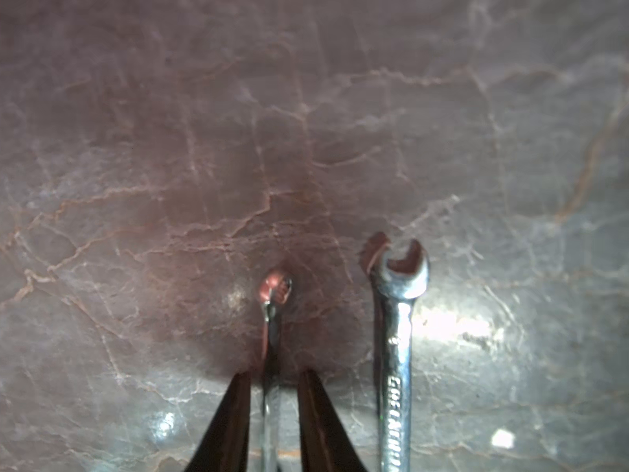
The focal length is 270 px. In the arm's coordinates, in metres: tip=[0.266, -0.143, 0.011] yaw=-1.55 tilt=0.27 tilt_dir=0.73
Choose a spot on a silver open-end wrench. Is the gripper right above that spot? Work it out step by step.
Silver open-end wrench: at (400, 277)
Going straight down, the gripper lands at: (277, 376)
Offset right in the image ~ 0.038 m
Offset up in the image ~ 0.040 m
Image right, in the arm's axes = (cos(yaw), sin(yaw)) = (cos(-1.55), sin(-1.55)) = (0.021, -1.000)
Image up, in the arm's axes = (-sin(yaw), cos(yaw)) = (1.000, 0.021)
Move = offset right * image right + offset up * image up = 0.038 * (0.021, -1.000) + 0.040 * (1.000, 0.021) = (0.041, -0.037) m
New position = tip + move = (0.266, -0.143) + (0.041, -0.037) = (0.307, -0.180) m
Length of the move = sqrt(0.041**2 + (-0.037)**2) = 0.055 m
Lined up (within 0.02 m)? 0.055 >= 0.02, so no
